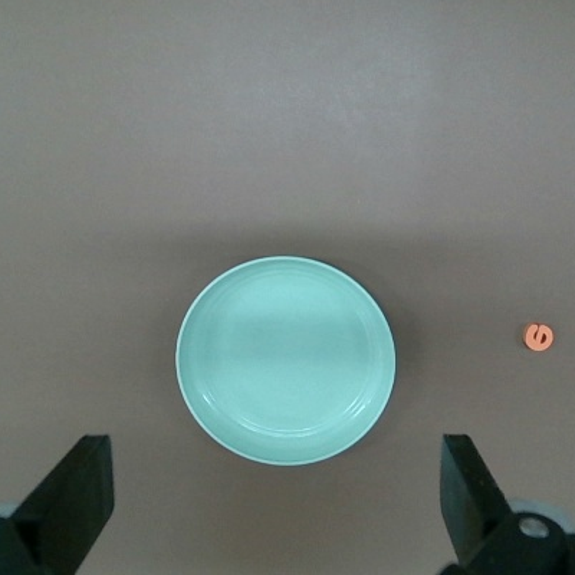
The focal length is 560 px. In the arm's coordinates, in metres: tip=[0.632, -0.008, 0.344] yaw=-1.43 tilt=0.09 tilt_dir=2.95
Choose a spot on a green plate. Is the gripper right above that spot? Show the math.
Green plate: pixel (286, 360)
Going straight down, the gripper lands at: (313, 238)
Offset right in the image ~ -0.027 m
Offset up in the image ~ -0.113 m
Image right, in the arm's axes = (cos(yaw), sin(yaw)) = (cos(-1.43), sin(-1.43)) = (0.140, -0.990)
Image up, in the arm's axes = (-sin(yaw), cos(yaw)) = (0.990, 0.140)
Move = offset right * image right + offset up * image up = -0.027 * (0.140, -0.990) + (-0.113) * (0.990, 0.140) = (-0.116, 0.011) m
New position = tip + move = (0.632, -0.008) + (-0.116, 0.011) = (0.516, 0.003) m
Distance to move = sqrt((-0.116)**2 + 0.011**2) = 0.117 m
Lined up (within 0.02 m)? 0.117 >= 0.02, so no
